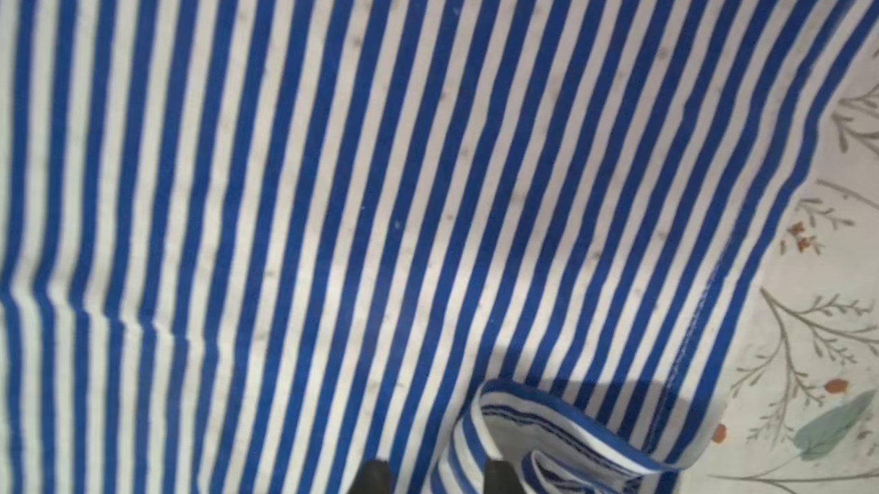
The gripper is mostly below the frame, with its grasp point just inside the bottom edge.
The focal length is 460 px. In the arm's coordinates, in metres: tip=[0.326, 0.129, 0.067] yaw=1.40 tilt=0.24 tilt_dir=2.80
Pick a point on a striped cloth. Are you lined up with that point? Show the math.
Striped cloth: pixel (299, 153)
Going straight down, the gripper lands at: (426, 352)
Error right in the picture ≈ -0.035 m
Error up in the picture ≈ 0.060 m
Picture right, in the arm's axes = (cos(yaw), sin(yaw)) = (cos(1.40), sin(1.40)) = (0.170, 0.985)
Picture up, in the arm's axes = (-sin(yaw), cos(yaw)) = (-0.985, 0.170)
Move = error right × picture right + error up × picture up = -0.035 × (0.170, 0.985) + 0.060 × (-0.985, 0.170) = (-0.065, -0.024) m
Target = tip + move = (0.326, 0.129) + (-0.065, -0.024) = (0.261, 0.105) m
Distance to move = √((-0.065)² + (-0.024)²) = 0.069 m
Lined up (within 0.02 m)? 0.069 ≥ 0.02, so no
